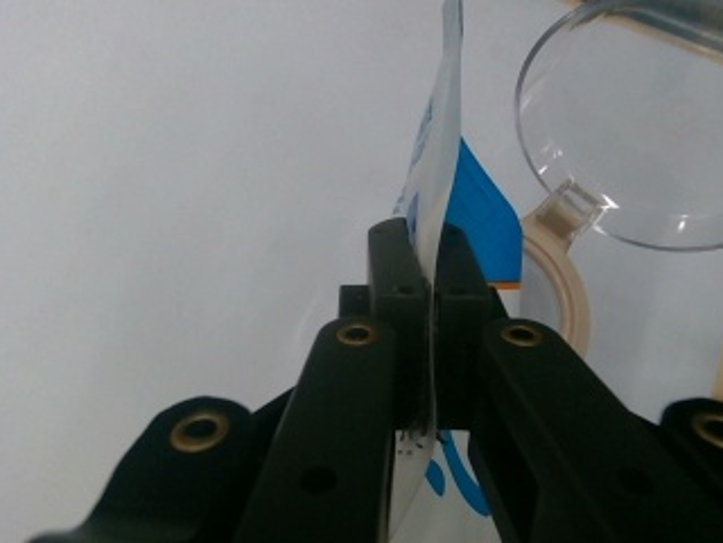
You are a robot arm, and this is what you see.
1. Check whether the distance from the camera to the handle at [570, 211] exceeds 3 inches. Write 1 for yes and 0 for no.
1
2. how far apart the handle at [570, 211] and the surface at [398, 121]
approx 6.1 inches
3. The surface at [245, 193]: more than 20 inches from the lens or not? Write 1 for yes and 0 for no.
0
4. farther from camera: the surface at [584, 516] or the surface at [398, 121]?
Probably the surface at [398, 121].
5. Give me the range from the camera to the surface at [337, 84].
Around 12.1 inches.
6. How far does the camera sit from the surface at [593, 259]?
Roughly 10.9 inches.
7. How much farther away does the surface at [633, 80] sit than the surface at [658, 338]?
Looks like 1.6 inches.
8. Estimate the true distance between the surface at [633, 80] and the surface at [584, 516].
About 13.1 inches apart.
